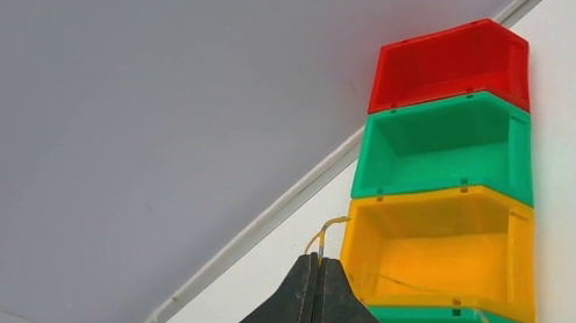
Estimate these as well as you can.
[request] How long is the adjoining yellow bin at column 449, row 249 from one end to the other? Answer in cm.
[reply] Judging from the image, the adjoining yellow bin at column 449, row 249 is about 17.8 cm long.
